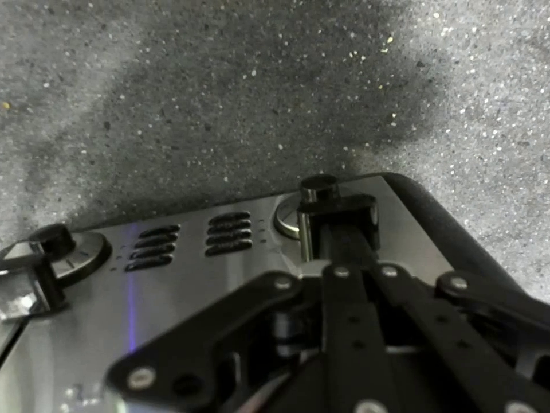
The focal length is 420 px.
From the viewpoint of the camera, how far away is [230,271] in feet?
0.588

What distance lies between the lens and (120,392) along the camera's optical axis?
0.079 m

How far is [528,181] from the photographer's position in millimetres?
283

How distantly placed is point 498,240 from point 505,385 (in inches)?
10.07

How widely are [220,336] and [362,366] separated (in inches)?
1.32

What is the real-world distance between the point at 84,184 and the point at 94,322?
0.354 feet

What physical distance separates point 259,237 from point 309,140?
0.258 ft

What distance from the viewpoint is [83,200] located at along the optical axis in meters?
0.249

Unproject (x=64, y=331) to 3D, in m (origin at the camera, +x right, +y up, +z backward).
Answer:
(-0.082, -0.049, -0.162)

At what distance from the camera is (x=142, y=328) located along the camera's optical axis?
15.6 centimetres

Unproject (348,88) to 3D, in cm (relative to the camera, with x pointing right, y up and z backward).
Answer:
(4.1, 6.7, -24.1)

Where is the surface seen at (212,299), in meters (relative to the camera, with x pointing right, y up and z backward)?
(-0.025, -0.036, -0.164)

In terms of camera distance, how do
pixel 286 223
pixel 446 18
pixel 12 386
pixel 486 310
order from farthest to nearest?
1. pixel 446 18
2. pixel 286 223
3. pixel 12 386
4. pixel 486 310

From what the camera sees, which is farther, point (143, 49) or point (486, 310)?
point (143, 49)

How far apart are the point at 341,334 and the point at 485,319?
0.046 meters

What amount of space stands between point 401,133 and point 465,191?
0.211 feet

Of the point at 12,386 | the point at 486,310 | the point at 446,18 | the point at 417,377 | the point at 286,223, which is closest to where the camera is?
the point at 417,377

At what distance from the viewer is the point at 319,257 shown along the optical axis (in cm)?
16.3

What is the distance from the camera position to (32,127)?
22.8 centimetres

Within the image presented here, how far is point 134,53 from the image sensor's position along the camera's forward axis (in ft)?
0.715

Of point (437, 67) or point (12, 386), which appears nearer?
point (12, 386)

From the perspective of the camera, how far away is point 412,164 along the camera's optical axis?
0.268 meters
